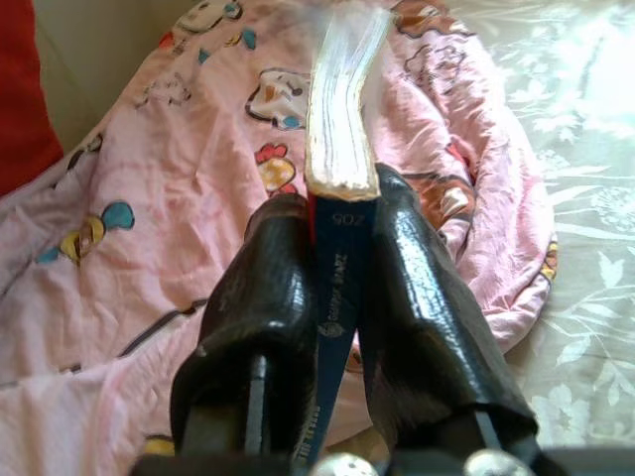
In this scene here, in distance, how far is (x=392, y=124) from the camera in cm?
62.2

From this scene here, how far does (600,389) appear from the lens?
36.7 cm

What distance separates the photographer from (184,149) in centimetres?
62.1

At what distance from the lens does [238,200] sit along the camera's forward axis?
0.536m

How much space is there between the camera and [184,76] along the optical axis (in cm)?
75.2

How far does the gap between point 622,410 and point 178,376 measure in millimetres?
436

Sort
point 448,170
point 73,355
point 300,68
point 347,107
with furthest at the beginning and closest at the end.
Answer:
point 300,68, point 448,170, point 73,355, point 347,107

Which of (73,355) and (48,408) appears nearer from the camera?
(48,408)

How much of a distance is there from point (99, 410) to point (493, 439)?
35.0cm

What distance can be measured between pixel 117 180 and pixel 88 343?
235 mm

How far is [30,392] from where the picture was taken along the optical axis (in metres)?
0.325

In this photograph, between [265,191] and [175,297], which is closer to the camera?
[175,297]

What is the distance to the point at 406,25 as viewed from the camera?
77.7 centimetres

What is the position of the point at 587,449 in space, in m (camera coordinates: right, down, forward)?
(0.038, 0.030, 0.055)

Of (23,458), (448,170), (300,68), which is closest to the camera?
(23,458)

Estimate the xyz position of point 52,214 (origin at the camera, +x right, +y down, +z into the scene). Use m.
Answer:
(-0.362, -0.028, 0.559)

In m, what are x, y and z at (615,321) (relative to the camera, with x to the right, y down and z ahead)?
(0.315, 0.090, 0.407)

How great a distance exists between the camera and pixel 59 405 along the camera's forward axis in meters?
0.321

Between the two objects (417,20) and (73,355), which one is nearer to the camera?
(73,355)

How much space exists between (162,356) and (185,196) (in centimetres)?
26.6

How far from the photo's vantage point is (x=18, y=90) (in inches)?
20.91

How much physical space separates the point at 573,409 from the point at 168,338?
37.4 centimetres

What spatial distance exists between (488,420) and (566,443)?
0.367 metres
